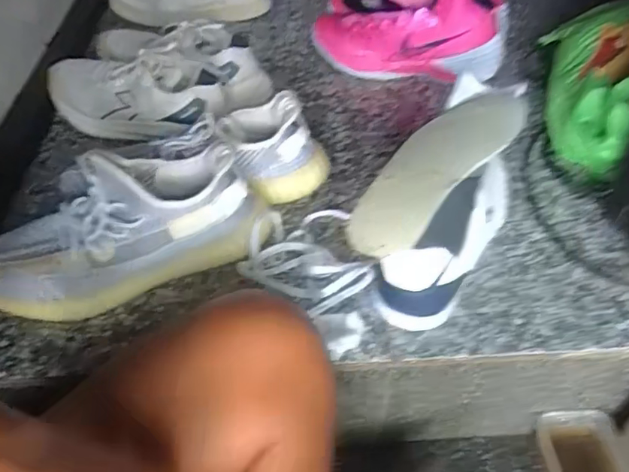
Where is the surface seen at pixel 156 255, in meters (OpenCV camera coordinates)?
(-0.156, 0.020, 0.528)

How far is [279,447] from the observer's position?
38.9cm

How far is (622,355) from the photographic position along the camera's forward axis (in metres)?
0.519

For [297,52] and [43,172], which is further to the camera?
[297,52]

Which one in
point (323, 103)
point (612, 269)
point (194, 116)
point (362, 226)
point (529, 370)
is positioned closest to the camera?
point (362, 226)

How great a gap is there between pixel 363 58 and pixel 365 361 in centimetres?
51.7

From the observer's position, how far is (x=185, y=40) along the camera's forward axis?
74.6 cm

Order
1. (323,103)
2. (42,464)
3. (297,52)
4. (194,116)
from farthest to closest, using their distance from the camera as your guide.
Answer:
(297,52) > (323,103) > (194,116) > (42,464)

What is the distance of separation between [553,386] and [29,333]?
52.6cm

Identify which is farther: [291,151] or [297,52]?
[297,52]

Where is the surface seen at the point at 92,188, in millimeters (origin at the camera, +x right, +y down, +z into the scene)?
(-212, -46, 511)

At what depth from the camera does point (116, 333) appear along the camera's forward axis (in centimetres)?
52.0

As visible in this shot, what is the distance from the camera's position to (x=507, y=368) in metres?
0.522

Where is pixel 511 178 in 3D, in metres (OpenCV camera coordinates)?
(0.248, -0.072, 0.678)

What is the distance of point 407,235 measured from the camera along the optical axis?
46.7 cm

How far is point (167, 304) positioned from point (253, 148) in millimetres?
188

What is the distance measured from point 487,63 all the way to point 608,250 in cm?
36.2

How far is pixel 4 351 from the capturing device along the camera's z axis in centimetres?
50.5

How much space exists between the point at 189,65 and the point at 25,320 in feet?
1.199

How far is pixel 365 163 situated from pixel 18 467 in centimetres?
52.7

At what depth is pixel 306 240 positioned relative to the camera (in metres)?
0.587

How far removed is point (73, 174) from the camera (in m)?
0.612

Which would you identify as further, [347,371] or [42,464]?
[347,371]
